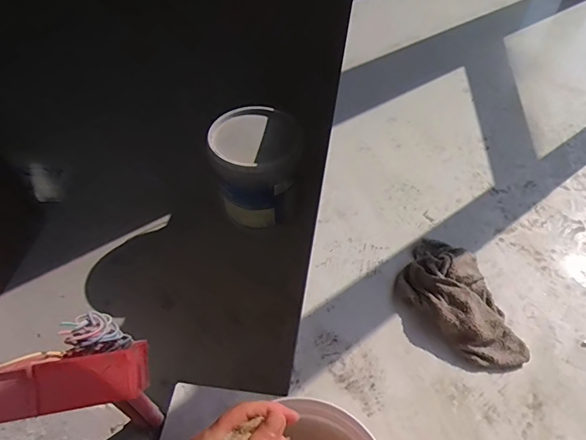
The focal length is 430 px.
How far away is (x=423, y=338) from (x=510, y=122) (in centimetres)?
69.4

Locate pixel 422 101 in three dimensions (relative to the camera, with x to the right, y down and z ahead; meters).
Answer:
(0.358, -0.326, 1.157)

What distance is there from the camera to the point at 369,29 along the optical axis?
132.0 cm

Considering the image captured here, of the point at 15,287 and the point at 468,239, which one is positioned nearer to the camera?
the point at 468,239

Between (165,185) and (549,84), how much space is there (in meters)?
1.372

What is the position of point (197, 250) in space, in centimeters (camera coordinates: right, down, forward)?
(-33.7, 11.0, 155.0)

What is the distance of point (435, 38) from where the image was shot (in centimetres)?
131.9

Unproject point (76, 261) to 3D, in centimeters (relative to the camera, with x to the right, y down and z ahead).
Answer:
(-73.7, 14.4, 152.3)

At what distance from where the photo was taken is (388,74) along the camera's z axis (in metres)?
1.218

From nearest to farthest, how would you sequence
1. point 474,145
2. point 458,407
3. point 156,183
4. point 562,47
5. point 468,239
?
point 458,407, point 468,239, point 474,145, point 562,47, point 156,183

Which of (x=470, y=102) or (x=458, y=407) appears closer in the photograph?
(x=458, y=407)

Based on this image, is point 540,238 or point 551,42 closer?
point 540,238

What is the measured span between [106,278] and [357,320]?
1040mm

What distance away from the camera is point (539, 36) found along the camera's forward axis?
1.419 metres

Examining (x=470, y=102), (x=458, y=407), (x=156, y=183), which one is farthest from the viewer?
(x=156, y=183)

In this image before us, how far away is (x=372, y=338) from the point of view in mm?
730

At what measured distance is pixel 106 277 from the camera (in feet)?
4.883

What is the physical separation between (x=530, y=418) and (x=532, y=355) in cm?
11.0

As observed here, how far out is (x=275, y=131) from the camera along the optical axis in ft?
4.706

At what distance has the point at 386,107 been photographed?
1.127m

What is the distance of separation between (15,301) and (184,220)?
57.8cm

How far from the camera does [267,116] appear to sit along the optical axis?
1.462 metres

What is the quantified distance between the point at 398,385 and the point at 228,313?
91.8 centimetres
